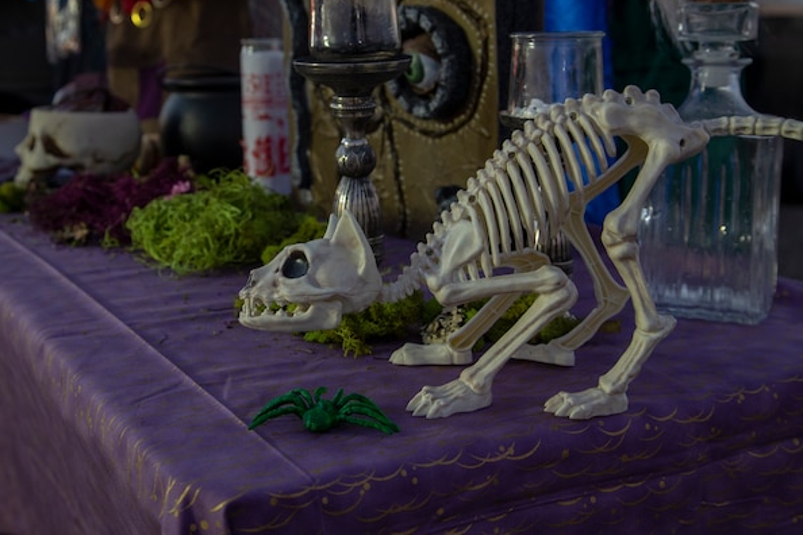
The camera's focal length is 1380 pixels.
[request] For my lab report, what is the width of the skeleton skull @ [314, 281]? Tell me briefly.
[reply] My estimate is 6.3 centimeters.
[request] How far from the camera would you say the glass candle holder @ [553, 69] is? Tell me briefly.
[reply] It's roughly 104.9 centimeters from the lens.
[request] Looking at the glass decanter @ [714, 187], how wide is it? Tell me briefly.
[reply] 9.6 centimeters, roughly.
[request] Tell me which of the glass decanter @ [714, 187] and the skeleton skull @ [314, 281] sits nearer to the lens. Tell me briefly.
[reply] The skeleton skull is nearer the lens.
